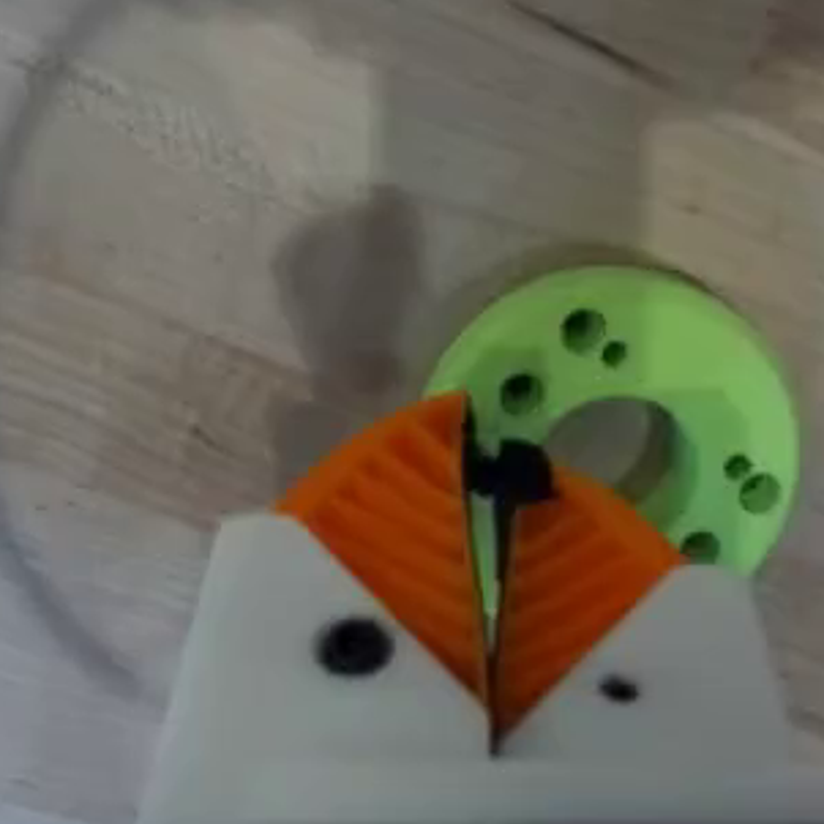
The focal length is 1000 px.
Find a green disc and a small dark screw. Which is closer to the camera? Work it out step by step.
Green disc: at (609, 331), depth ~ 21.9 cm
Small dark screw: at (356, 645), depth ~ 14.5 cm
Compare the depths: 14.5 < 21.9
Closer: small dark screw
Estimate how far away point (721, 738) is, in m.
0.130
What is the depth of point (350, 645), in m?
0.145
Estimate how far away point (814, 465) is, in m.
0.248
